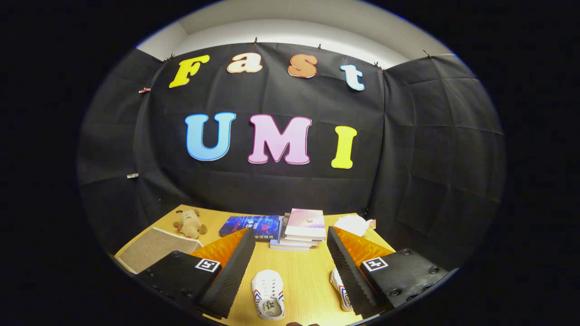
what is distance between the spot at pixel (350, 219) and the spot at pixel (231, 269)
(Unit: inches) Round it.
24in
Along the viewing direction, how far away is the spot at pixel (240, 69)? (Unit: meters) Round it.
0.71m
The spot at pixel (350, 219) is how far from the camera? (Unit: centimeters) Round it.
58cm
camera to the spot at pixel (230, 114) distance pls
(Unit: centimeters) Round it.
76cm
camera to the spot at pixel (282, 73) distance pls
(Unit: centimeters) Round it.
76cm
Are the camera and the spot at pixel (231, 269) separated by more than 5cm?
yes
